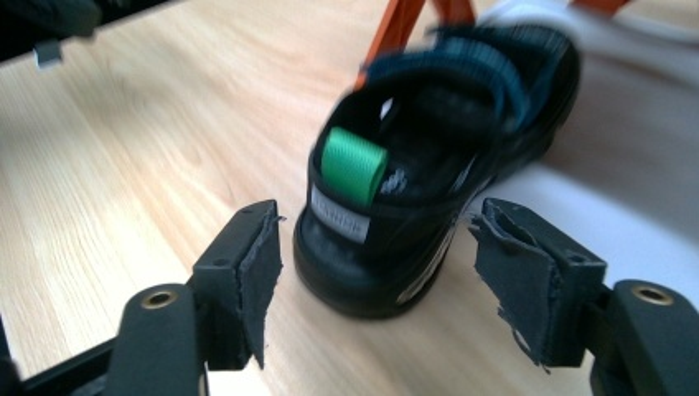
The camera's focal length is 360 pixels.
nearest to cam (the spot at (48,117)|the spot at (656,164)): spot at (656,164)
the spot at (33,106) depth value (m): 0.302
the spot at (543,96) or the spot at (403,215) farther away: spot at (543,96)
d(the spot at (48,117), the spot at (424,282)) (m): 0.323
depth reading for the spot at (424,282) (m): 0.168
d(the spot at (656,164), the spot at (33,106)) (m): 0.458
